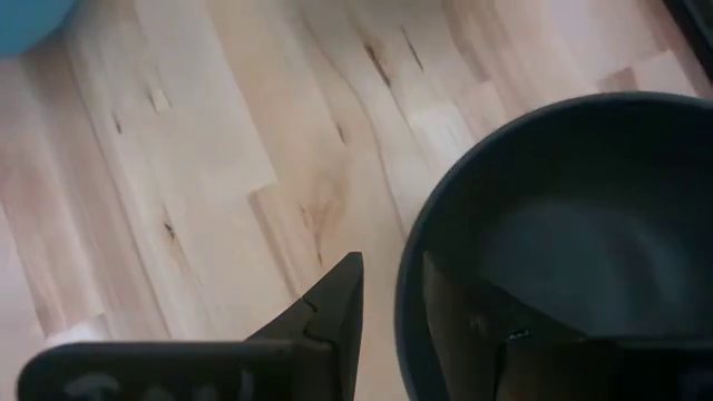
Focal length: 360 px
> If a crop mistakenly cut the part of the cyan-blue bowl at pixel <30, 17> out of the photo, which half was removed, left or right?
Left
> If an object sitting exactly at the photo's centre swapped places with the black bowl at pixel <565, 215>, which way would the black bowl at pixel <565, 215> move, left or right?
Left
> Reading the photo right to left like a line of Arabic text, do you come to the cyan-blue bowl at pixel <30, 17> after or before the photo's centre?
After
